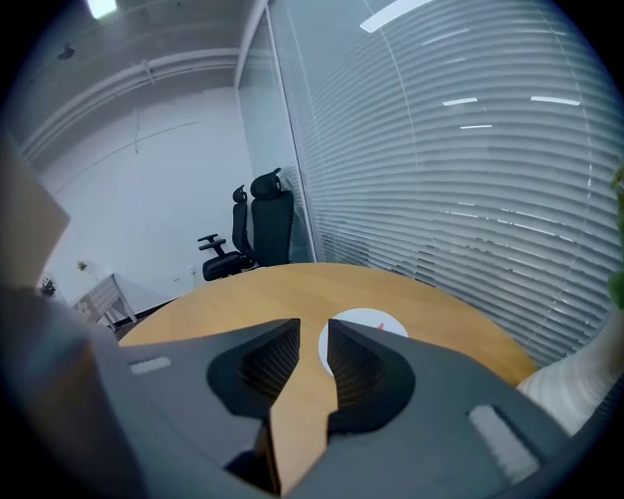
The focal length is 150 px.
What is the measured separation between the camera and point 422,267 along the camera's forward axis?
0.353m

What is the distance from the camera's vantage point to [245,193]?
57.55 inches

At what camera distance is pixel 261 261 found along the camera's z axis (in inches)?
41.70

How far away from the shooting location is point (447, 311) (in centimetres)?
23.1

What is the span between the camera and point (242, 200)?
4.731 ft

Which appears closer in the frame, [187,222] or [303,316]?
[303,316]

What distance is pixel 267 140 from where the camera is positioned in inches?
34.92

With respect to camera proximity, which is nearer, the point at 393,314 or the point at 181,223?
the point at 393,314

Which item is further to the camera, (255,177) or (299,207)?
(255,177)

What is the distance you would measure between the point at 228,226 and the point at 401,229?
183.4 centimetres

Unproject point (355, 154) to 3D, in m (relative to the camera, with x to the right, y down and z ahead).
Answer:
(0.133, -0.291, 0.401)

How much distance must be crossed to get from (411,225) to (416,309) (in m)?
0.207

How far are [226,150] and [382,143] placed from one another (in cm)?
178.8

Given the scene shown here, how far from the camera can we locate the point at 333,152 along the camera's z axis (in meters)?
0.470

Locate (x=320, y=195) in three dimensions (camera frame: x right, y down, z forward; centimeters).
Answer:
(4.0, -23.9, 64.3)

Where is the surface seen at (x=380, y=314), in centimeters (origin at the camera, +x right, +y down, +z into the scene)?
(13.1, 12.7, 26.1)

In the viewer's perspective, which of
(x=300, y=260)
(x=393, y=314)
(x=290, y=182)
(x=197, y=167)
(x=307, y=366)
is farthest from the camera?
(x=197, y=167)

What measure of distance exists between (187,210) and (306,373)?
198.1cm

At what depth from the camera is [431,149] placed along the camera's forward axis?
0.747ft

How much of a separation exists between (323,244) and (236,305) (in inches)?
20.62

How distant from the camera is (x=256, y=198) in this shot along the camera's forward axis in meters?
1.019

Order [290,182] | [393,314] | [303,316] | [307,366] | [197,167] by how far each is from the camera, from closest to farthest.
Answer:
[307,366] < [393,314] < [303,316] < [290,182] < [197,167]

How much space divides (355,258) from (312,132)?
1.797 feet
